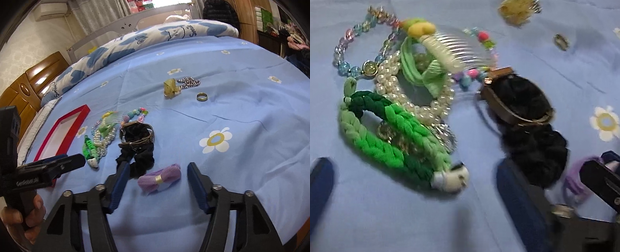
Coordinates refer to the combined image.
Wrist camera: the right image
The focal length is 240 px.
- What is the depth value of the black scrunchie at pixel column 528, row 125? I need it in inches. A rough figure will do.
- Approx. 7 in
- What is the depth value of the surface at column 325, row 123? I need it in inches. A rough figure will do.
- Approx. 5 in
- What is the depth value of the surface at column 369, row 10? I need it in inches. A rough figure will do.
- Approx. 7 in
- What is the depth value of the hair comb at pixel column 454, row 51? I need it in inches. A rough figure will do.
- Approx. 6 in
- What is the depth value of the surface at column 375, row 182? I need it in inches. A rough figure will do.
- Approx. 5 in
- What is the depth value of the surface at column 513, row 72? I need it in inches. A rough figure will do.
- Approx. 8 in
